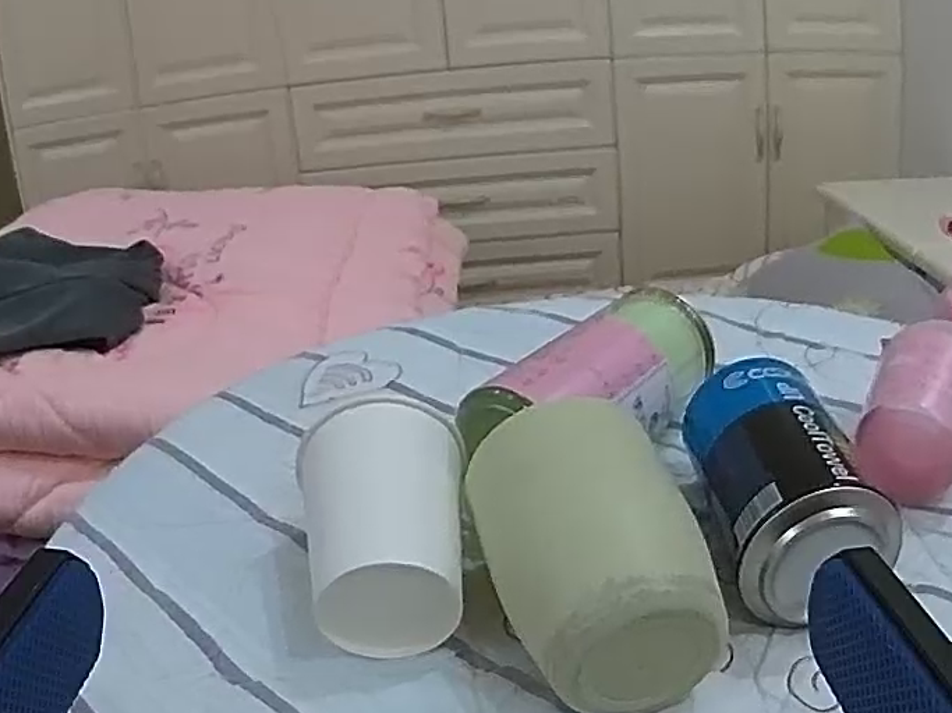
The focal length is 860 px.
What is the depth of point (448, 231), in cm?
171.5
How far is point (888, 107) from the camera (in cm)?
202.2
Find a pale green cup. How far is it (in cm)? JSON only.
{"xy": [595, 560], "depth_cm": 25.6}
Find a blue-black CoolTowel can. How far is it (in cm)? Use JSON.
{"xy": [779, 490], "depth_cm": 28.3}
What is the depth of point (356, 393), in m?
0.507
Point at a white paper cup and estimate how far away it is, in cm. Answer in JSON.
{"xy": [379, 521], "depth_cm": 29.9}
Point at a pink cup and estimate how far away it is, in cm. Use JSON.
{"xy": [933, 410], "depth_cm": 33.2}
